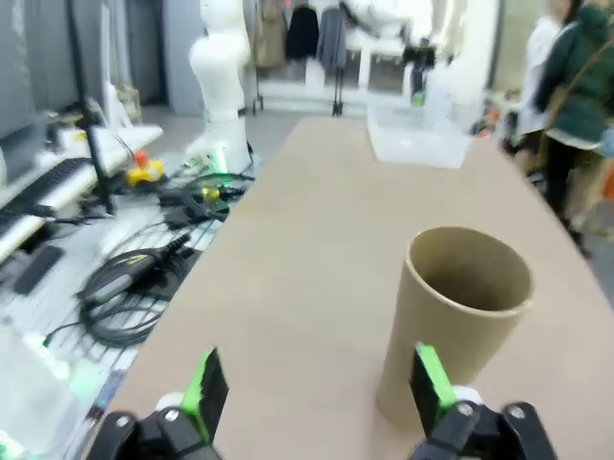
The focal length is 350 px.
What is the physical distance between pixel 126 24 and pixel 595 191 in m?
5.154

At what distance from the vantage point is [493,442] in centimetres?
8.1

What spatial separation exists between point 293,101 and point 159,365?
3.928 metres

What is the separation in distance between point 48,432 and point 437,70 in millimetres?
4038

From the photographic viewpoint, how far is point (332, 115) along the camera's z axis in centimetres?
377.8

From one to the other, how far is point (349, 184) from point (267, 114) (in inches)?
135.82

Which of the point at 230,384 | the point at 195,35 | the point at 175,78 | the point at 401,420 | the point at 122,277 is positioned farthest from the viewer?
the point at 175,78

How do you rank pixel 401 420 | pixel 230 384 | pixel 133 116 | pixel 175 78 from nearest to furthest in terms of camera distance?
pixel 401 420, pixel 230 384, pixel 133 116, pixel 175 78

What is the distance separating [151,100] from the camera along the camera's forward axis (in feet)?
14.650

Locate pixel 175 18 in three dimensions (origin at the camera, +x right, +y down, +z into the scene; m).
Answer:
(-1.475, -2.498, 3.111)

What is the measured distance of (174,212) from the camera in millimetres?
768

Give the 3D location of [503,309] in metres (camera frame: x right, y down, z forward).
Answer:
(0.135, 0.045, 0.214)

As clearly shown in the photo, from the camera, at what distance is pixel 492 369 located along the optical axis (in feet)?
1.011

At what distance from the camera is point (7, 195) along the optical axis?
710mm

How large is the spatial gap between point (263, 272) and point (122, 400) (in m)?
0.222

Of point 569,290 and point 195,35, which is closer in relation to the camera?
point 569,290

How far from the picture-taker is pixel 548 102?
1.486 meters

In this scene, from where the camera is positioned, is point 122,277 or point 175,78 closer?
point 122,277

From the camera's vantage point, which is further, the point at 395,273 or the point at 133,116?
the point at 133,116

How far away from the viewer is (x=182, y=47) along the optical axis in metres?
3.306

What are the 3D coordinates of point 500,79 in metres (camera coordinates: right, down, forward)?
(2.214, -1.899, 3.286)

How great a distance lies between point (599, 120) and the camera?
1.251m

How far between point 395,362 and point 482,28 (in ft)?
13.182
